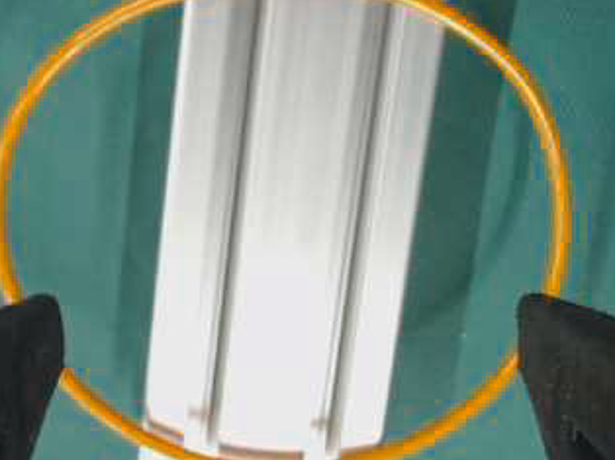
> What's the z-distance of the spot at x=87, y=204 from the camera?
Approx. 0.331 m
> How far is the spot at x=351, y=69 from me, looking through this camera?
Approx. 0.296 m
> please estimate depth for the spot at x=353, y=75
Approx. 0.296 m
> What's the straight distance from the spot at x=351, y=69 over to the spot at x=155, y=10?
Approx. 0.056 m
> depth from camera for the spot at x=226, y=53
Approx. 0.293 m
